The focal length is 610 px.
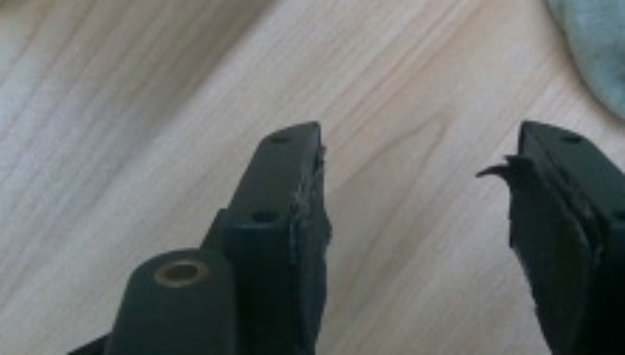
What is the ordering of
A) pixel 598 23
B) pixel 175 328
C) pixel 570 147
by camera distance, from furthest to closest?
pixel 598 23, pixel 570 147, pixel 175 328

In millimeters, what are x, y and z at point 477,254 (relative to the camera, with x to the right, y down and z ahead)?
(40, 19, 144)

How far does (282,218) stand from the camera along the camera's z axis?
0.08 meters

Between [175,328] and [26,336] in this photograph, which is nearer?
[175,328]

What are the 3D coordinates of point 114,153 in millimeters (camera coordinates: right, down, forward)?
(-45, -6, 147)

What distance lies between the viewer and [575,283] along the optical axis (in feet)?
0.26

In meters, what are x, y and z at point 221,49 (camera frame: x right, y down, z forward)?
(-0.021, -0.030, 0.148)

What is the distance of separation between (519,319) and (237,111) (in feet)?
0.28

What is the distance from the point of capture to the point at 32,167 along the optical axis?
148mm

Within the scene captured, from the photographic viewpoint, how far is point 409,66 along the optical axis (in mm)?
146

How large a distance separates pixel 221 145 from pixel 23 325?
6.1 cm

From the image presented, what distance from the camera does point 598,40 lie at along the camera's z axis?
0.14m

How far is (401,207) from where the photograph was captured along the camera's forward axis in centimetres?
14.5

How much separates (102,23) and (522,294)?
4.65 inches

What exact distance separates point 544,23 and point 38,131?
0.12m

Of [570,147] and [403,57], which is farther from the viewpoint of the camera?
[403,57]

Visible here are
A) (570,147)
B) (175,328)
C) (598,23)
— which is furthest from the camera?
(598,23)

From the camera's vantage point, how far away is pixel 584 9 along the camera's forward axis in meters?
0.14

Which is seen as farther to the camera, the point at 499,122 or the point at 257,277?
the point at 499,122

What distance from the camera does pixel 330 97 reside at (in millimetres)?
147

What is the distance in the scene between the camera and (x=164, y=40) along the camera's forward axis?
0.15m

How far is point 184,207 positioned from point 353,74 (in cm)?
5.1

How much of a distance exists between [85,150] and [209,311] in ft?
0.30
